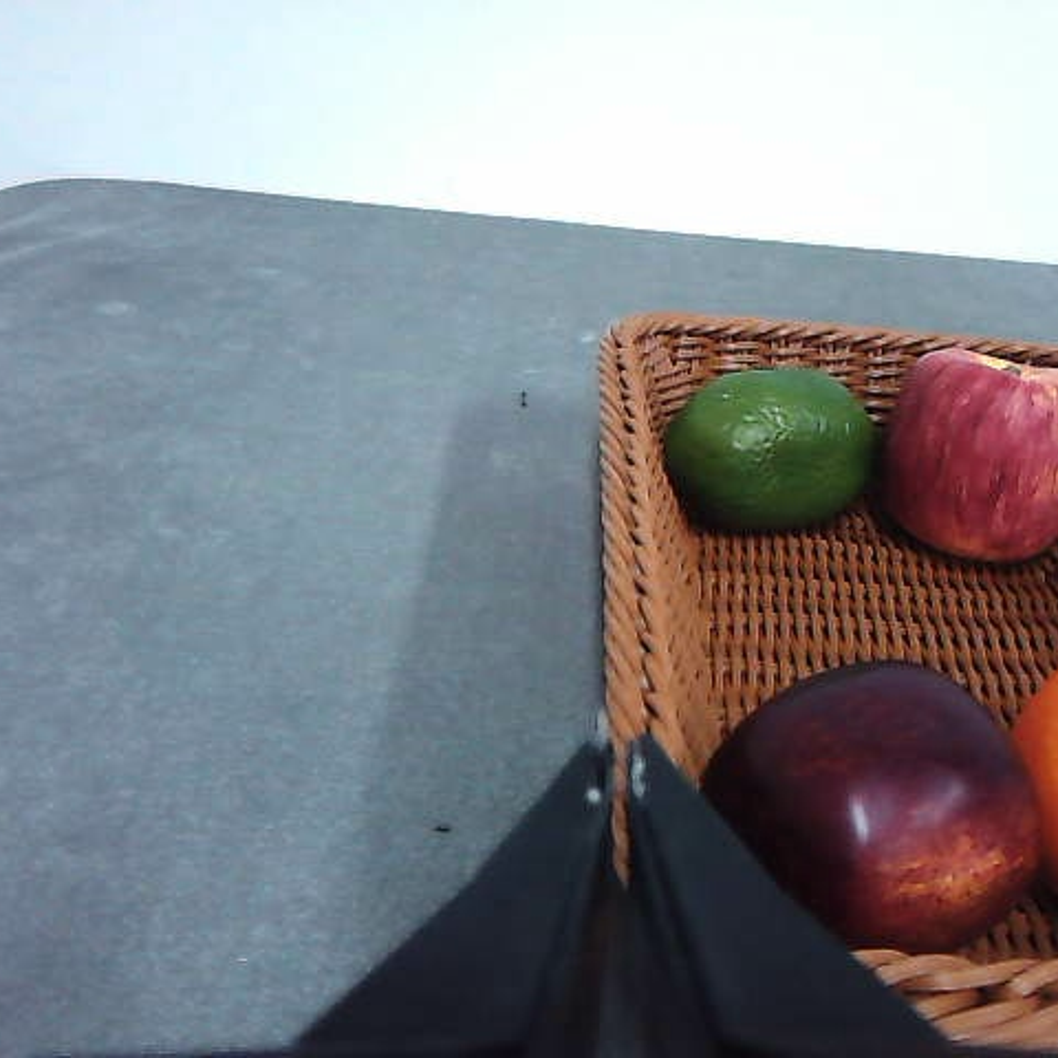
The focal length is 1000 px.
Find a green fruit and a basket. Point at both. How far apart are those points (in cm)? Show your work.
Green fruit: pixel (768, 450), depth ≈ 33.7 cm
Basket: pixel (719, 618), depth ≈ 32.3 cm
Difference across the image ≈ 5.8 cm
Depth difference = 33.7 - 32.3 = 1.4 cm
Total distance = √(difference across the image² + depth difference²) = √(5.8² + 1.4²) = 6.0 cm
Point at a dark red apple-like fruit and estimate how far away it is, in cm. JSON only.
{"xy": [871, 783], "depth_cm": 19.3}
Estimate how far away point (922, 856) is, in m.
0.19
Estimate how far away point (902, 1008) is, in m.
0.07
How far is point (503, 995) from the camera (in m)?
0.07
